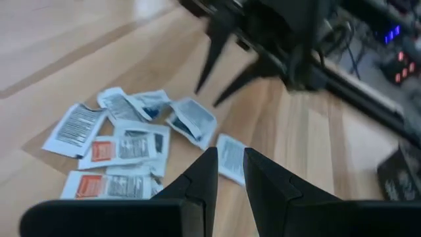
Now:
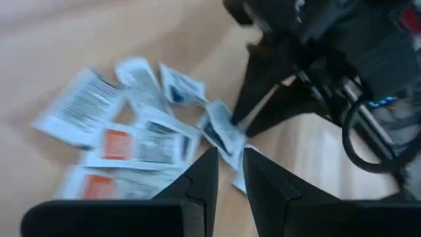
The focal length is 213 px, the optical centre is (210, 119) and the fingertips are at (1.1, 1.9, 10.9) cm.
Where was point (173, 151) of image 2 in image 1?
[148, 146]
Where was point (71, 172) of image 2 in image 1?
[71, 175]
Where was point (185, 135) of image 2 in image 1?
[157, 132]
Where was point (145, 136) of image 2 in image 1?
[124, 141]
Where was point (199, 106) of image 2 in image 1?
[168, 109]
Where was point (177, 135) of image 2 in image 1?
[149, 134]
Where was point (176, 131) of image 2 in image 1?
[148, 132]
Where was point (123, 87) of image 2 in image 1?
[102, 109]
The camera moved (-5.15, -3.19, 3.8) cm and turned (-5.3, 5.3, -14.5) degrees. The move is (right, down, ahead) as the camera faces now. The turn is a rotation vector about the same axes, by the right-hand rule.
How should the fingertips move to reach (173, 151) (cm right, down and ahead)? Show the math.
Match in image 1: (148, 146)
Lens distortion: small
Without the rotation = (148, 146) rotated by (5.3, -5.3, 14.5) degrees = (124, 108)
Shift in x = 124 - 173 = -49 px
Pixels from centre = 124 - 210 = -86 px
Depth = (focal length * move right - pixels from centre * move ahead) / shift = (213 * (-5.15) - (-86) * 3.8) / (-49) = (-1096.95 - (-326.8)) / (-49) = -770.15 / (-49) = 15.7 cm
Right of the camera = (x - centre x) * depth / focal length = (173 - 210) * 15.7 / 213 = -2.7 cm
Down from the camera = (y - centre y) * depth / focal length = (151 - 119) * 15.7 / 213 = 2.4 cm
Offset = (right, down, depth) - fingertips = (-2.7, 2.4, 15.7) - (1.1, 1.9, 10.9) = (-3.8, 0.5, 4.8) cm
Between the fingers? no
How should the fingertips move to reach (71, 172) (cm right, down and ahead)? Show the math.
Match in image 1: (71, 175)
Lens distortion: small
Without the rotation = (71, 175) rotated by (5.3, -5.3, 14.5) degrees = (35, 117)
Shift in y = 117 - 172 = -55 px
Pixels from centre = 117 - 119 = -2 px
Depth = (focal length * move down - pixels from centre * move ahead) / shift = (213 * (-3.19) - (-2) * 3.8) / (-55) = (-679.47 - (-7.6)) / (-55) = -671.87 / (-55) = 12.2 cm
Right of the camera = (x - centre x) * depth / focal length = (71 - 210) * 12.2 / 213 = -8.0 cm
Down from the camera = (y - centre y) * depth / focal length = (172 - 119) * 12.2 / 213 = 3.0 cm
Offset = (right, down, depth) - fingertips = (-8.0, 3.0, 12.2) - (1.1, 1.9, 10.9) = (-9.1, 1.1, 1.3) cm
Between the fingers? no
